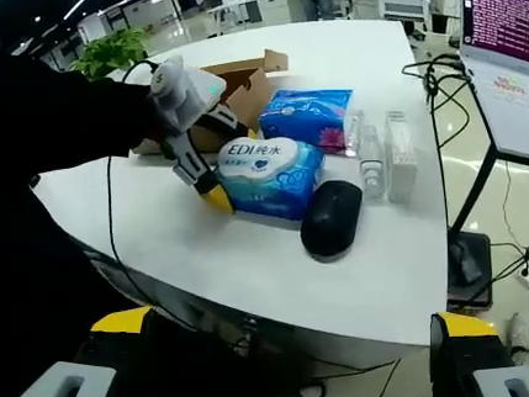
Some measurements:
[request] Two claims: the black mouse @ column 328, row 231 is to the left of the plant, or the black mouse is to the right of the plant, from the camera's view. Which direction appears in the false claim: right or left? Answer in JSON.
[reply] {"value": "left"}
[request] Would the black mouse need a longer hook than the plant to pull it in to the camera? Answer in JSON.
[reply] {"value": "no"}
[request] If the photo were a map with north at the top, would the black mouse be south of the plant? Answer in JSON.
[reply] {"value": "yes"}
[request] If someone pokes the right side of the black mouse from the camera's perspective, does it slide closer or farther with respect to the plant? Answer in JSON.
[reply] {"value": "closer"}
